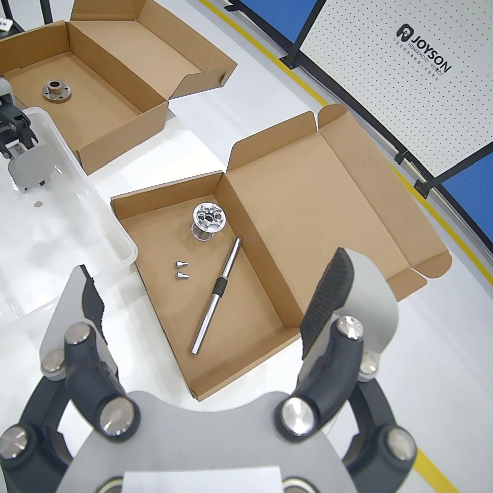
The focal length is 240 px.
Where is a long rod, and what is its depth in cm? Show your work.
Pixel: (220, 284)
Edges: (194, 354), (238, 237)
Size in pixels = sqrt((238 - 194)**2 + (354 - 237)**2) = 125 px
Real size ~ 21.1 cm
Distance = focal length * real size / size in pixels = 240 * 21.1 / 125 = 40.5 cm
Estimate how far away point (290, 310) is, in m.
0.411
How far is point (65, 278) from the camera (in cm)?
36.8
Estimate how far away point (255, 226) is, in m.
0.426
